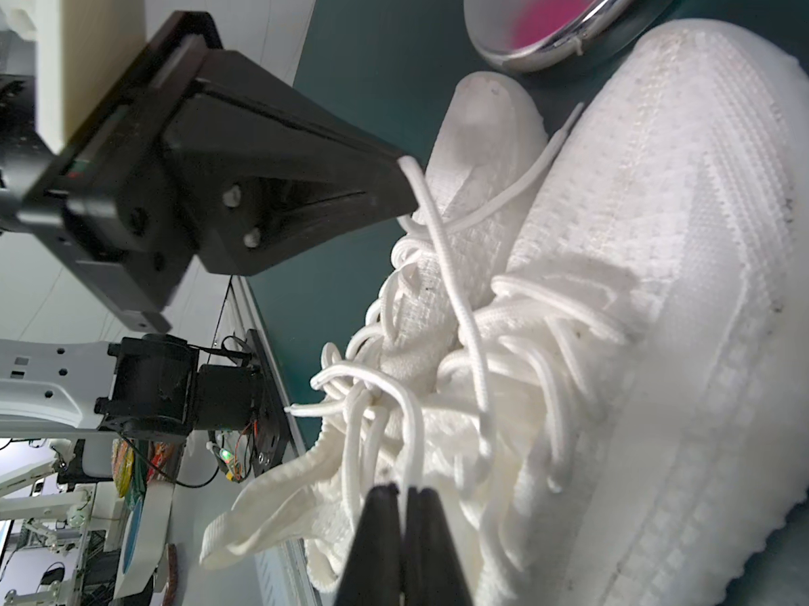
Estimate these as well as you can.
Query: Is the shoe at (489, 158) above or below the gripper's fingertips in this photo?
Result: Above.
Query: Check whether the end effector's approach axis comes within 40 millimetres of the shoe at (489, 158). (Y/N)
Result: N.
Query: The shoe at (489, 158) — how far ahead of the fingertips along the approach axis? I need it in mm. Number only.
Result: 139
